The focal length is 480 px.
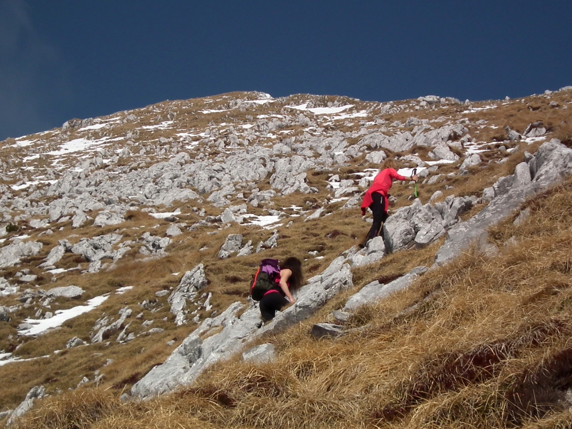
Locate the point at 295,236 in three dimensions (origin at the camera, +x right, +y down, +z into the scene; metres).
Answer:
(0.65, 1.52, 31.58)

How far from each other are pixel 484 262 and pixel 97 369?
53.0 feet

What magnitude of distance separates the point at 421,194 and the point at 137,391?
24.0 meters

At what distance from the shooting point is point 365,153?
69.4m

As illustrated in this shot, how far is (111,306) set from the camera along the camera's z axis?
28209mm

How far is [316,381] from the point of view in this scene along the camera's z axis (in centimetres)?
653

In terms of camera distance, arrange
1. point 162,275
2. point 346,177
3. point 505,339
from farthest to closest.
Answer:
point 346,177
point 162,275
point 505,339

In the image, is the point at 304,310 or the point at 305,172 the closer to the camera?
the point at 304,310

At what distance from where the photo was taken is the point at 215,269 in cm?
2731

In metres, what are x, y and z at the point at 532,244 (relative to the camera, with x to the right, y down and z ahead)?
(4.35, 0.54, 8.31)

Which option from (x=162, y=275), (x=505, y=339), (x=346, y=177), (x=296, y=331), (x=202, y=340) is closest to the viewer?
(x=505, y=339)

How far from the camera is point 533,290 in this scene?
260 inches

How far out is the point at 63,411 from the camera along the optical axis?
7.39 metres

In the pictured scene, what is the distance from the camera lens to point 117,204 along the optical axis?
204 ft

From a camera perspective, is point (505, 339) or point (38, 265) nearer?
point (505, 339)

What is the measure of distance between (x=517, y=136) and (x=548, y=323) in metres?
53.1

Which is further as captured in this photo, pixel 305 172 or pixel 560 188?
pixel 305 172

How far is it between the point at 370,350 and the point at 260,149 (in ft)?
240

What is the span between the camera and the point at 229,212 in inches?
1828

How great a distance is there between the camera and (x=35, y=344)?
25.2 m

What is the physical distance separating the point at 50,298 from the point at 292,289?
25873 millimetres

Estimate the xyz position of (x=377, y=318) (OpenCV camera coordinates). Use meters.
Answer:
(1.65, 1.87, 8.41)

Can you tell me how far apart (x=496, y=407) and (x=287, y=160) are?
6669cm
